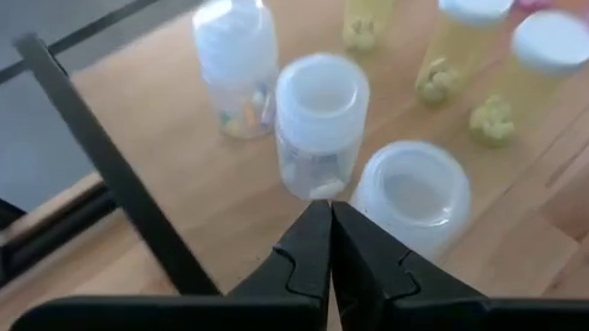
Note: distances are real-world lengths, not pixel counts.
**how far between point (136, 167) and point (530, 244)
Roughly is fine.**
30 cm.

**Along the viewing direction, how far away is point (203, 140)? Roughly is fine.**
19 cm.

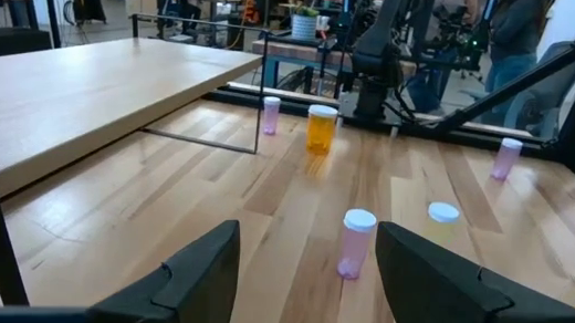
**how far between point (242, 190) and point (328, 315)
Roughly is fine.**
21 cm.

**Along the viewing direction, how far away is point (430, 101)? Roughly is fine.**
71 cm.

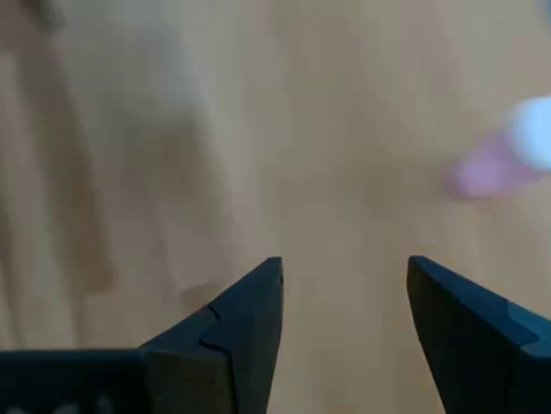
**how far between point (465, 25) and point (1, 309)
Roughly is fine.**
38 cm.

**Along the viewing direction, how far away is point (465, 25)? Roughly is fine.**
19 cm.

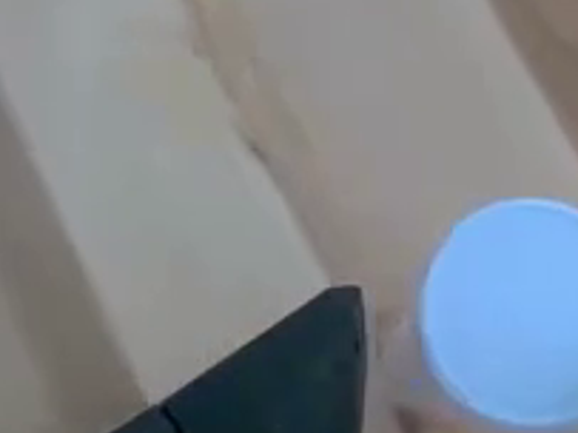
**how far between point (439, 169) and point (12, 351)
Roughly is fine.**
8 cm.

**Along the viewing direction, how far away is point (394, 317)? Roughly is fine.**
17 cm.

